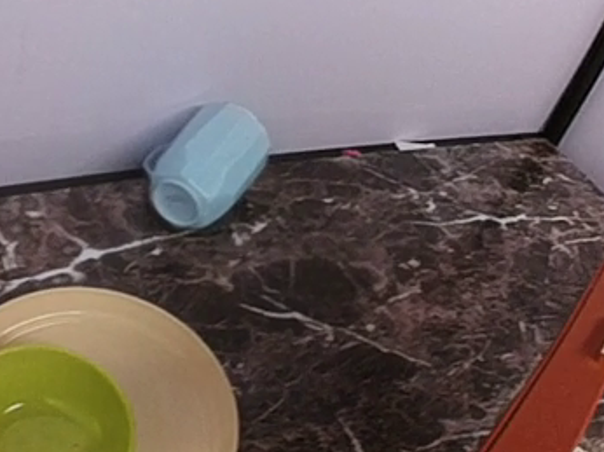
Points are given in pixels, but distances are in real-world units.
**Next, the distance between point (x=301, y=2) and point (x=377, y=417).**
38.3 centimetres

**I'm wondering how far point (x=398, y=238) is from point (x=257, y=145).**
17.9 centimetres

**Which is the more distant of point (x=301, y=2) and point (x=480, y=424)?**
point (x=301, y=2)

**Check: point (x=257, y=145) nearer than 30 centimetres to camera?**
no

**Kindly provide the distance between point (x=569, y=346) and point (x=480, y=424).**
25.5 centimetres

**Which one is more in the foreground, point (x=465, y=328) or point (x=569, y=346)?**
point (x=569, y=346)

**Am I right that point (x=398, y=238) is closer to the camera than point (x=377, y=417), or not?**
no

